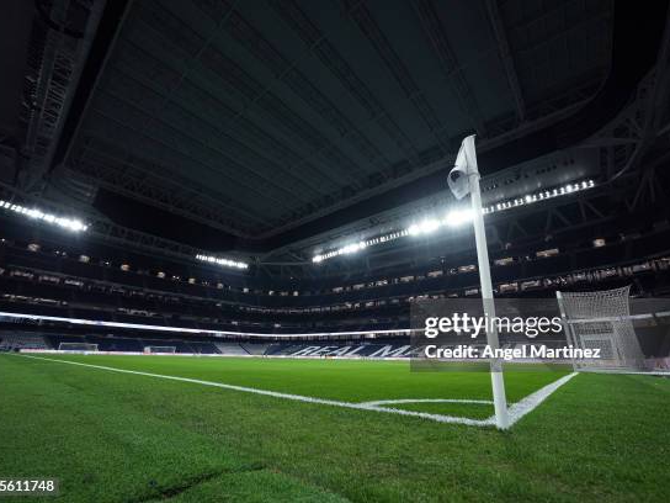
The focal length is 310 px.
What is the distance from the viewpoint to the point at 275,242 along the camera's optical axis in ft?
125

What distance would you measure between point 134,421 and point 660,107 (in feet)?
77.5

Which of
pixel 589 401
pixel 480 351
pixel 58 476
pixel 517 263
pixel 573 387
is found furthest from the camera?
pixel 517 263

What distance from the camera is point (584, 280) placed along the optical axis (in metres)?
32.3

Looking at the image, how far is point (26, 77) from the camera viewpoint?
60.1 feet

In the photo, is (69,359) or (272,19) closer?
(272,19)

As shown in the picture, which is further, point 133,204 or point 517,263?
point 517,263

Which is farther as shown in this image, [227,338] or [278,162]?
[227,338]

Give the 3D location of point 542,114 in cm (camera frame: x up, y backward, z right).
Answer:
(881, -1945, 1336)

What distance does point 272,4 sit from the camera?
14058 millimetres

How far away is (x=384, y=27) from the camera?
14.9 metres

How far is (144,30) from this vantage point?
1528 cm

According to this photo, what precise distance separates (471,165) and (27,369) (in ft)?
51.2

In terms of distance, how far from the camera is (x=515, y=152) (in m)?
20.4

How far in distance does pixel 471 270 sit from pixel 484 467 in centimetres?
4514

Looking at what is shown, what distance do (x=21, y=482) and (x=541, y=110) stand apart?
2514 cm

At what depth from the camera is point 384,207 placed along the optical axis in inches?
1111

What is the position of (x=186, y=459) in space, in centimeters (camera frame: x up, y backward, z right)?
(-150, -225, -107)

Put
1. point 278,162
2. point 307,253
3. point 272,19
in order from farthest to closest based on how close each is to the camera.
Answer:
point 307,253 → point 278,162 → point 272,19

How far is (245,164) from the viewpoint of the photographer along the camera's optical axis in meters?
25.5

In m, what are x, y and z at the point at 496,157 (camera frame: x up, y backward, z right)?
(6.55, -21.16, 11.31)

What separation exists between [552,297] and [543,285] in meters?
1.67

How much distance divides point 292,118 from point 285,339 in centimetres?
4720
